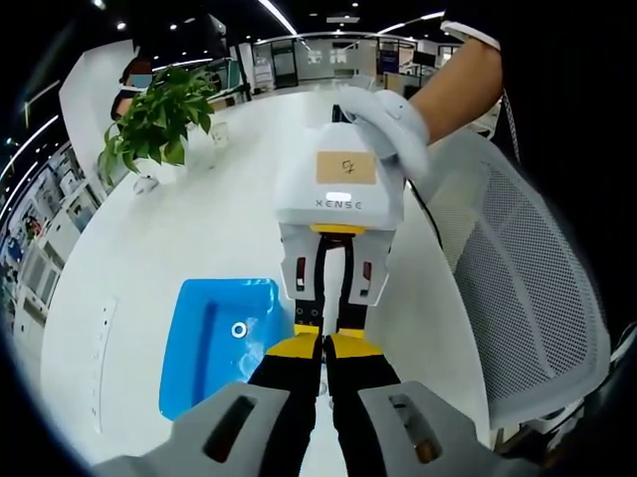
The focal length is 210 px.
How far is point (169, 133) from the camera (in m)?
0.363
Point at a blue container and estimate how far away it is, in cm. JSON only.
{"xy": [226, 320], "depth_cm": 22.6}
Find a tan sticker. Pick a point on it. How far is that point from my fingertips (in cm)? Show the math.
Where the fingertips would meet: at (329, 337), depth: about 11.6 cm
Tan sticker: at (339, 166), depth: about 8.8 cm
Ahead = object depth - fingertip depth = 8.8 - 11.6 = -2.8 cm
Right of the fingertips: about 0.4 cm
Down from the fingertips: about -9.0 cm
Total distance = sqrt(ahead^2 + right^2 + down^2) = sqrt((-2.8)^2 + 0.4^2 + (-9.0)^2) = 9.4 cm
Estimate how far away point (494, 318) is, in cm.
19.5
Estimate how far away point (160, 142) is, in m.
0.359
